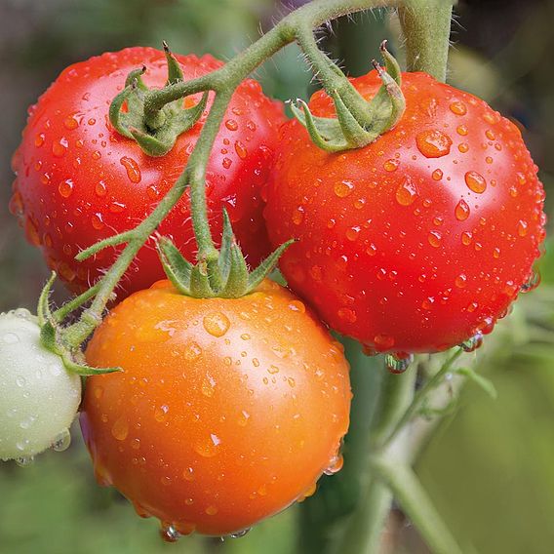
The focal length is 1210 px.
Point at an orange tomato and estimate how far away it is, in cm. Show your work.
Position in the image: (214, 406)
Edge pixels: (81, 417), (350, 394)
Span in pixels = √((350 − 81)² + (417 − 394)²) = 270 px
True span ≈ 6.2 cm
Distance from the camera = focal length × true span ÷ span in pixels = 1210 × 6.2 ÷ 270 = 27.8 cm
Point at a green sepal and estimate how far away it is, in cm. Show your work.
Position in the image: (357, 112)
Edge pixels: (312, 140), (400, 84)
Span in pixels = √((400 − 312)² + (140 − 84)²) = 104 px
True span ≈ 2.4 cm
Distance from the camera = focal length × true span ÷ span in pixels = 1210 × 2.4 ÷ 104 = 27.9 cm
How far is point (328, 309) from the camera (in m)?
0.30
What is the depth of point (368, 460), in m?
0.39
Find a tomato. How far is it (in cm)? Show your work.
Position in the image: (411, 219)
Edge pixels: (282, 258), (539, 184)
Span in pixels = √((539 − 282)² + (258 − 184)²) = 267 px
True span ≈ 6.3 cm
Distance from the camera = focal length × true span ÷ span in pixels = 1210 × 6.3 ÷ 267 = 28.6 cm
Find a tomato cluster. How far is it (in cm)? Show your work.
Position in the image: (269, 348)
Edge pixels: (0, 395), (527, 157)
Span in pixels = √((527 − 0)² + (395 − 157)²) = 578 px
True span ≈ 13.6 cm
Distance from the camera = focal length × true span ÷ span in pixels = 1210 × 13.6 ÷ 578 = 28.5 cm
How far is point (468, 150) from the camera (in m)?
0.28
